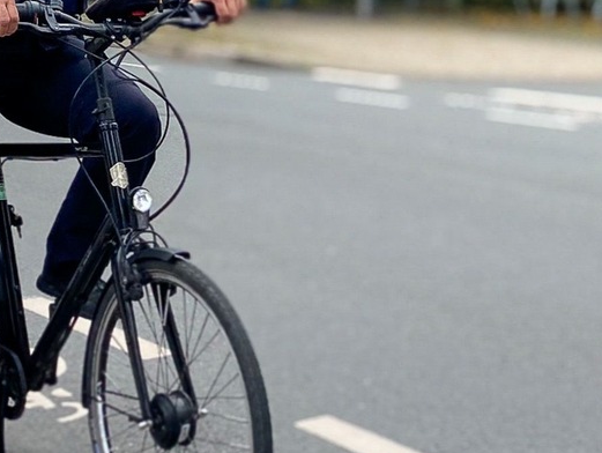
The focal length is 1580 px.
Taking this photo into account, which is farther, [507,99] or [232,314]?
[507,99]

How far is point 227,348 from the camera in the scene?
3.36 m

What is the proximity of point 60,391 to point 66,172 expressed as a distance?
110cm

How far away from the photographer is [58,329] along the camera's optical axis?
12.6ft

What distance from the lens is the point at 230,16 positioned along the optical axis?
3.47 metres

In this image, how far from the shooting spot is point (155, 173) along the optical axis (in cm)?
367

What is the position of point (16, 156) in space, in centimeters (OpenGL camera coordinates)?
(-69, 17, -379)

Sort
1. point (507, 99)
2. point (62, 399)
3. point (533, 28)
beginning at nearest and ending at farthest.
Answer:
point (62, 399), point (507, 99), point (533, 28)

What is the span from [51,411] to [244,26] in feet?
53.8

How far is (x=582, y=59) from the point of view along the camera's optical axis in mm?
16964

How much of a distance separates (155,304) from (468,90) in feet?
36.7

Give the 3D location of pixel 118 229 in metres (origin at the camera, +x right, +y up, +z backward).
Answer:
(-0.41, -0.01, -3.56)

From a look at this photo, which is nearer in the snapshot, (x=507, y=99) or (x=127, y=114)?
(x=127, y=114)

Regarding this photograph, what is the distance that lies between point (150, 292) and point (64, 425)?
1.26m

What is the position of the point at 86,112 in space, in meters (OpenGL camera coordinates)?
(-0.49, 0.26, -3.60)

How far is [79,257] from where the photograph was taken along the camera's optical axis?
3828mm

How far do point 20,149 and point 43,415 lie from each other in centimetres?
118

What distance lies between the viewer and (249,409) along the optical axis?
3.36 m

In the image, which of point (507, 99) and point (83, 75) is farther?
point (507, 99)

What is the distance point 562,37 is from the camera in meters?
19.4

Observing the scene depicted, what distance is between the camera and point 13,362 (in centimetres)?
393

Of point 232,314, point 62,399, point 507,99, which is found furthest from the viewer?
point 507,99

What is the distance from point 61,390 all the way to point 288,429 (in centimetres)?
71
